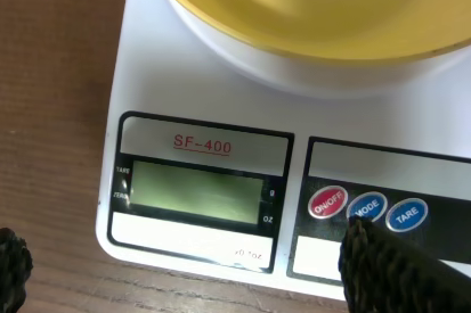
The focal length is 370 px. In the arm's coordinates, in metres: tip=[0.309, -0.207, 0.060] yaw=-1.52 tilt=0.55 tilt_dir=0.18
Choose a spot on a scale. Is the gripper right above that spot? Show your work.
Scale: at (159, 83)
Where the gripper would land: (190, 215)
Error right in the picture ≈ -0.012 m
Error up in the picture ≈ 0.052 m
Picture right, in the arm's axes = (cos(yaw), sin(yaw)) = (cos(-1.52), sin(-1.52)) = (0.051, -0.999)
Picture up, in the arm's axes = (-sin(yaw), cos(yaw)) = (0.999, 0.051)
Move = error right * picture right + error up * picture up = -0.012 * (0.051, -0.999) + 0.052 * (0.999, 0.051) = (0.051, 0.015) m
Target = tip + move = (0.309, -0.207) + (0.051, 0.015) = (0.360, -0.192) m
Distance to move = sqrt(0.051^2 + 0.015^2) = 0.053 m
Lined up (within 0.02 m)? 0.053 >= 0.02, so no
